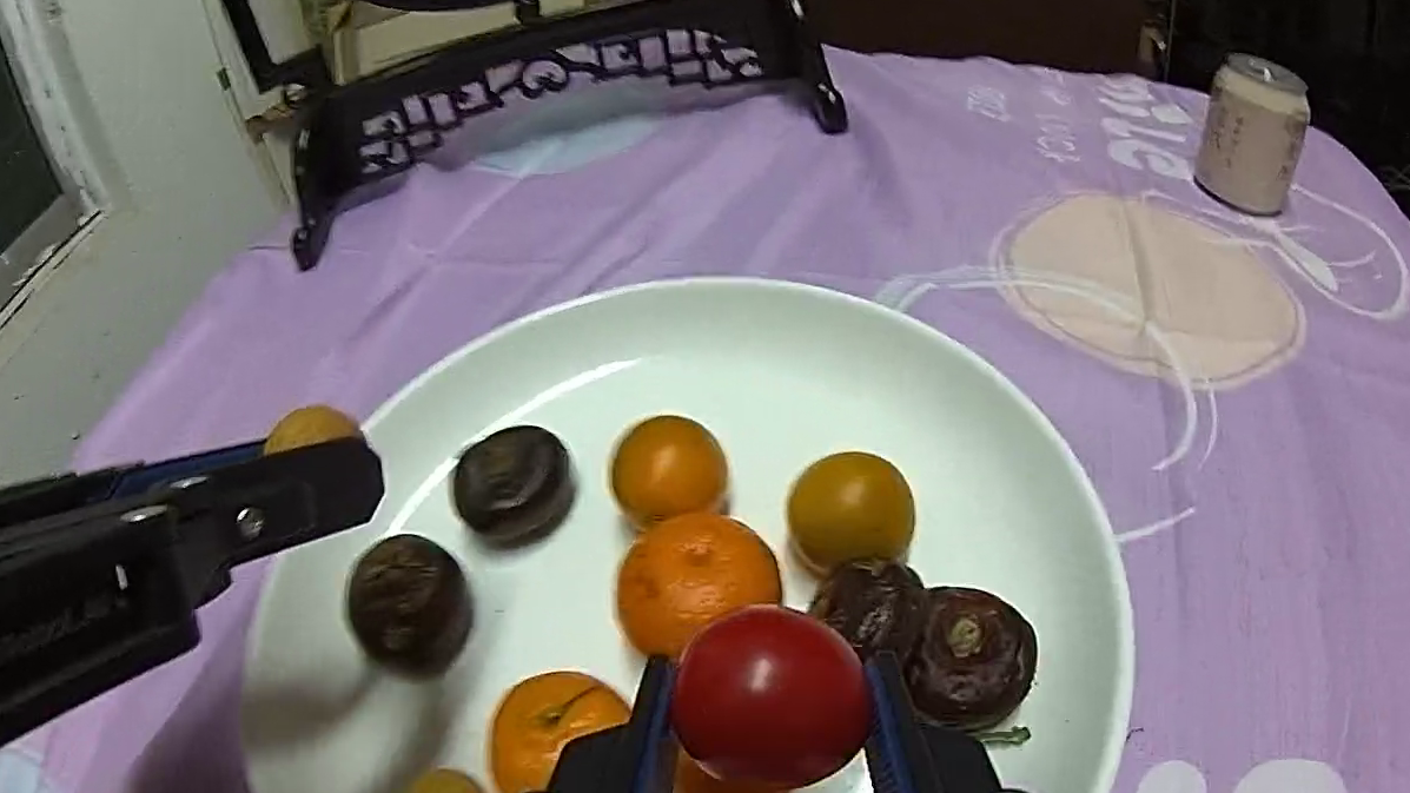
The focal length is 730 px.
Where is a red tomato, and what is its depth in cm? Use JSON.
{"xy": [770, 699], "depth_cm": 10.2}
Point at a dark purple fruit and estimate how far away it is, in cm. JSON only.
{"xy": [868, 603], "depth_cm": 16.8}
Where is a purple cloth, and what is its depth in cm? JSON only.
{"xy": [1385, 682], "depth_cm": 16.9}
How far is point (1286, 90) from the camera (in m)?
0.294
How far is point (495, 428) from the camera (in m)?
0.252
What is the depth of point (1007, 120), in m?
0.430
